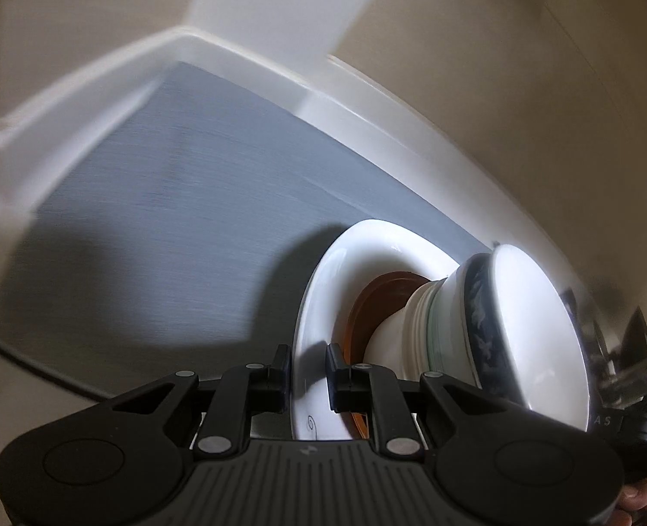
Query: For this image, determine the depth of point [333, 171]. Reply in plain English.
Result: Point [333, 171] has a depth from the camera of 28.4 centimeters.
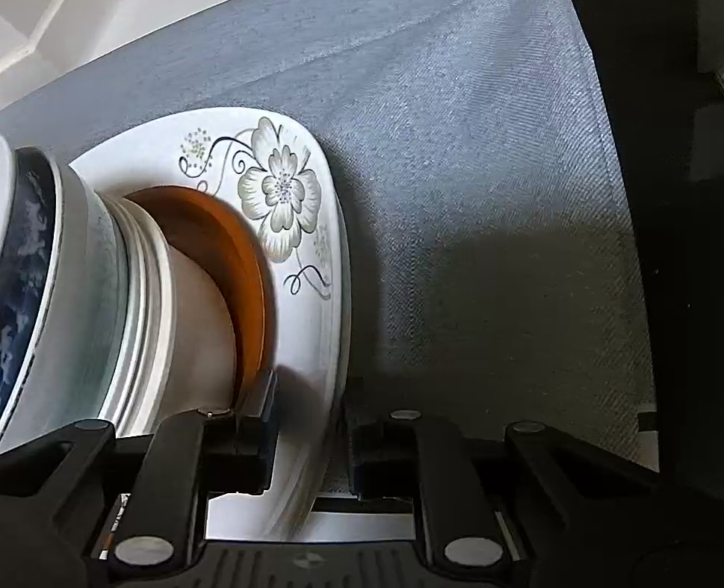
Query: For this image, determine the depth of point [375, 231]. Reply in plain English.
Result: Point [375, 231] has a depth from the camera of 19.4 centimeters.
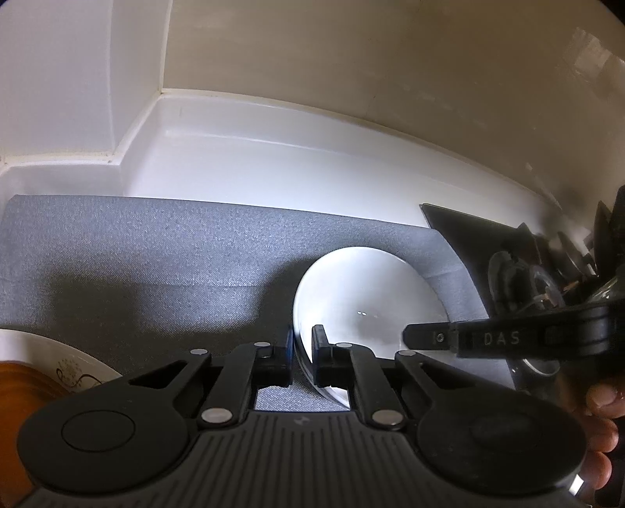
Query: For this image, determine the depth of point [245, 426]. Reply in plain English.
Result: Point [245, 426] has a depth from the camera of 5.7 centimeters.
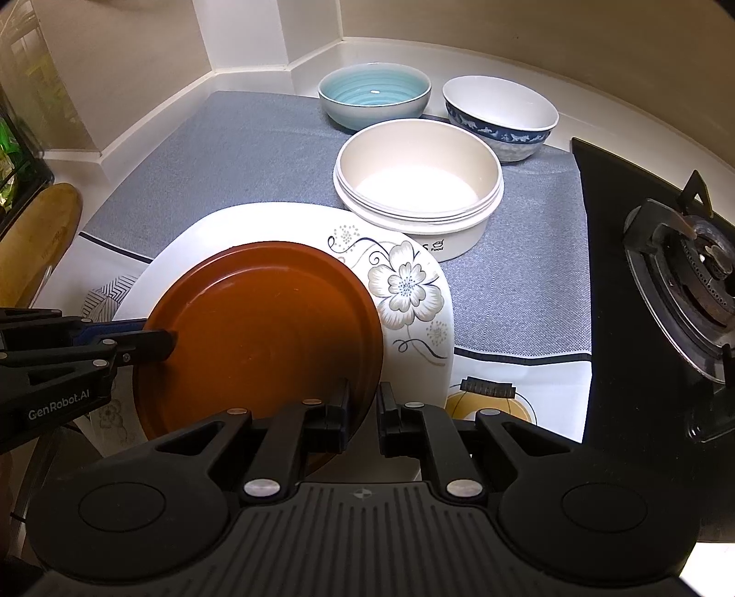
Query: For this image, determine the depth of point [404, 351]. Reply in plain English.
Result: Point [404, 351] has a depth from the camera of 18.0 centimeters.
